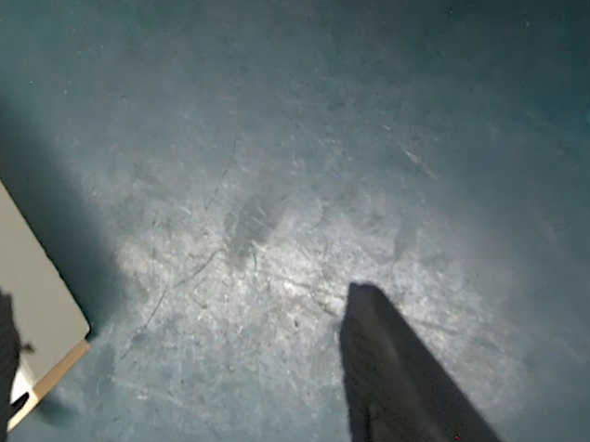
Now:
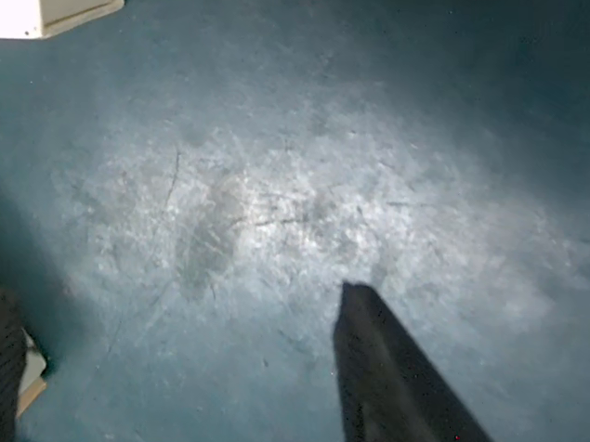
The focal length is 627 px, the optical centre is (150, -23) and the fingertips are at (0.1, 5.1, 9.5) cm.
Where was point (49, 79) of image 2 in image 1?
[124, 70]
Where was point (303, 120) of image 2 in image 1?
[347, 114]
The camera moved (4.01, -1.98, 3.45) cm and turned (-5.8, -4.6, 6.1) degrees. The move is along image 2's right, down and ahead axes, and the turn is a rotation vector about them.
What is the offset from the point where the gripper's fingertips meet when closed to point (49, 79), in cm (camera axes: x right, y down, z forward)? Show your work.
In image 1: (124, 70)
Lens distortion: small
Corrected for the turn = (124, 70) rotated by (5.8, 4.6, -6.1) degrees = (181, 6)
Disparity in x = 181 − 49 = 132 px
Pixels from centre = 181 − 150 = 31 px
Depth = (focal length × move right − pixels from centre × move ahead) / disparity = (627 × 4.01 − 31 × 3.45) / 132 = (2514.27 − 106.95) / 132 = 2407.32 / 132 = 18.2 cm
Right of the camera ≈ -2.9 cm
Down from the camera ≈ 2.8 cm
Offset = (right, down, depth) − fingertips = (-2.9, 2.8, 18.2) − (0.1, 5.1, 9.5) = (-3.0, -2.3, 8.7) cm
Is that point where the fingertips would close? no
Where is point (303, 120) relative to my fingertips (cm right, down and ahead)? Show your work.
In image 1: (347, 114)
Lens distortion: small
Corrected for the turn = (347, 114) rotated by (5.8, 4.6, -6.1) degrees = (411, 27)
Disparity in x = 411 − 303 = 108 px
Pixels from centre = 411 − 150 = 261 px
Depth = (focal length × move right − pixels from centre × move ahead) / disparity = (627 × 4.01 − 261 × 3.45) / 108 = (2514.27 − 900.45) / 108 = 1613.82 / 108 = 14.9 cm
Right of the camera ≈ 3.6 cm
Down from the camera ≈ 3.2 cm
Offset = (right, down, depth) − fingertips = (3.6, 3.2, 14.9) − (0.1, 5.1, 9.5) = (3.5, -1.9, 5.4) cm
Is that point where the fingertips would close? no
